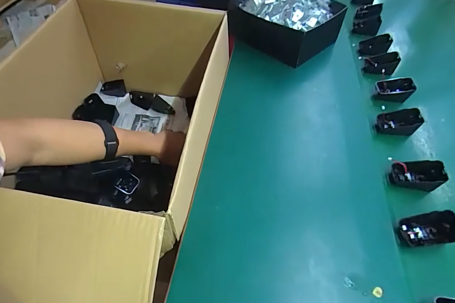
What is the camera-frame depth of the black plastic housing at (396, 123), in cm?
50.9
